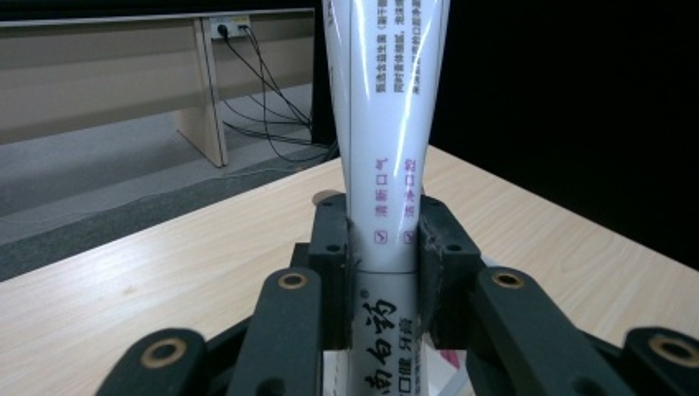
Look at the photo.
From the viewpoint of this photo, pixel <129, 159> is 1.75 m away.
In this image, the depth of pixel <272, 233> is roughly 0.42 m.
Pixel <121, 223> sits 1.36 m from the camera.
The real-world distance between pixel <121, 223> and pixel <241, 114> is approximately 0.99 m.
